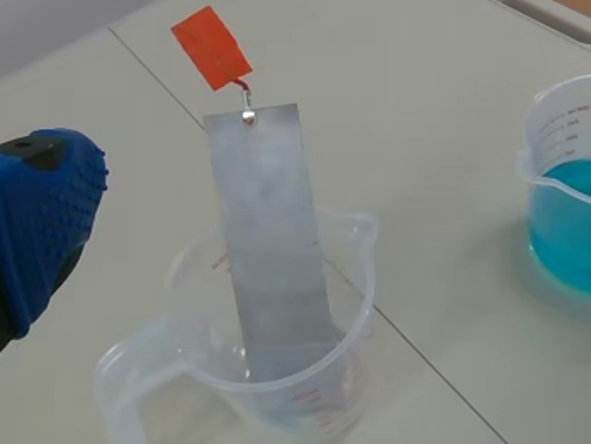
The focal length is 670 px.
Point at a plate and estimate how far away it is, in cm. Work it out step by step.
Location: (277, 245)
Endpoints: (227, 250), (318, 233)
Apparent size = sqrt((318 - 227)^2 + (250 - 233)^2) = 93 px
Actual size ≈ 4.4 cm
Distance = focal length * actual size / apparent size = 670 * 4.4 / 93 = 31.7 cm
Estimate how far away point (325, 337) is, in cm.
32.6
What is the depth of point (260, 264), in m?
0.32
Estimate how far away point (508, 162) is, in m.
0.43
